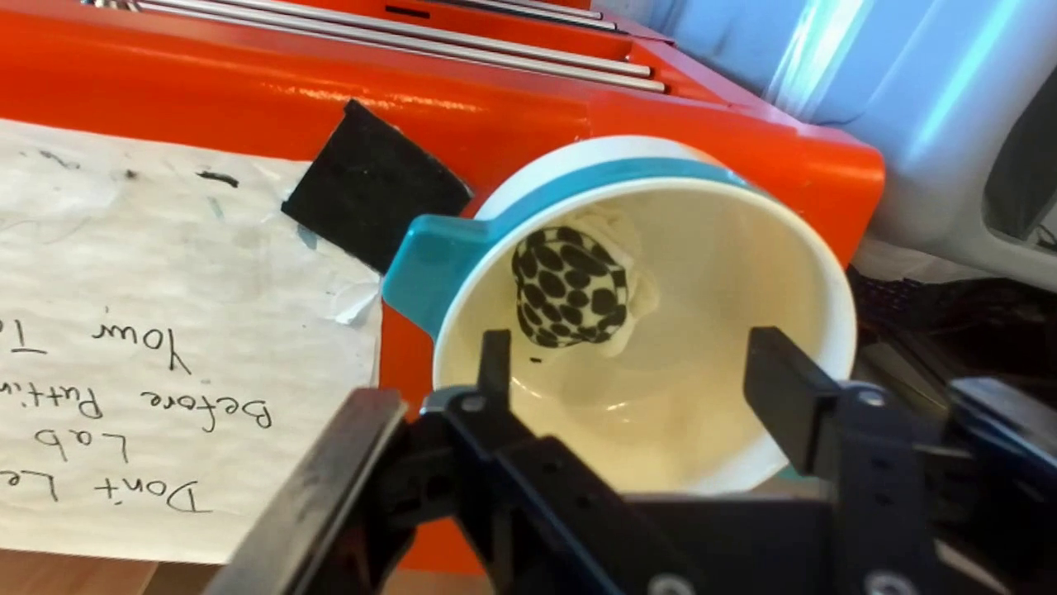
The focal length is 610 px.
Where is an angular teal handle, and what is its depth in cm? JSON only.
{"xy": [446, 245], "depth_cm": 16.3}
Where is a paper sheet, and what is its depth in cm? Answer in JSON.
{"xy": [192, 316], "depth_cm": 23.3}
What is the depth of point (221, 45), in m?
0.194
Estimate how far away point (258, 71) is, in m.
0.194
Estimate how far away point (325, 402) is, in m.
0.255
